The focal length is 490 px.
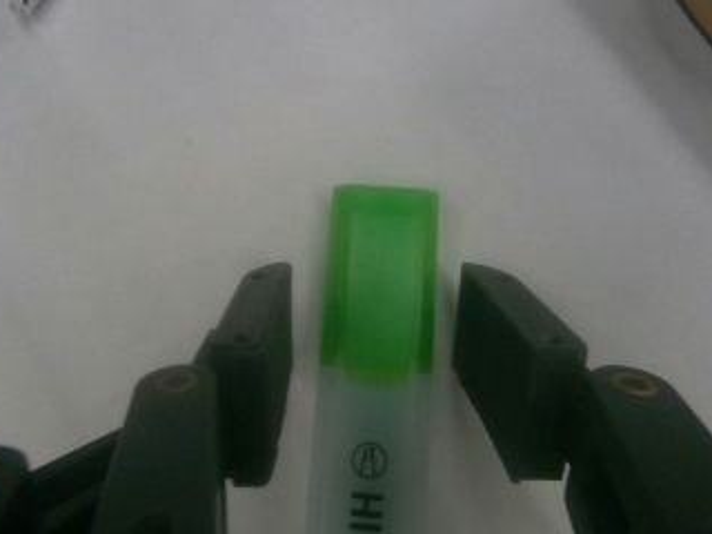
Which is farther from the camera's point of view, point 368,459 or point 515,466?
point 368,459

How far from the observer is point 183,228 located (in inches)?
4.62

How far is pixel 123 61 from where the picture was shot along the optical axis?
12.3cm

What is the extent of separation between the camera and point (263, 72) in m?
0.123

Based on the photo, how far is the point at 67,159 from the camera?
119 millimetres

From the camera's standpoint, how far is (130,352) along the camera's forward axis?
0.372ft

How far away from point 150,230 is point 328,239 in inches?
1.74

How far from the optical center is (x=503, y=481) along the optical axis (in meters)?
0.111

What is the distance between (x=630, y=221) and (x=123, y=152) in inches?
4.96

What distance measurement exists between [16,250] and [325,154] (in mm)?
81

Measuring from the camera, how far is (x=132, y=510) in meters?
0.046

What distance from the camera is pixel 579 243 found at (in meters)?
0.118

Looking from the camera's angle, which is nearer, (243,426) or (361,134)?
(243,426)

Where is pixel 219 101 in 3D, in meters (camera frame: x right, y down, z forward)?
(-0.035, -0.042, 0.121)

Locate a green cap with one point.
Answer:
(377, 277)

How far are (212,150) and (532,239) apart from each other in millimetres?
82

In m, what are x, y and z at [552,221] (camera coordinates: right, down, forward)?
(0.047, -0.011, 0.118)
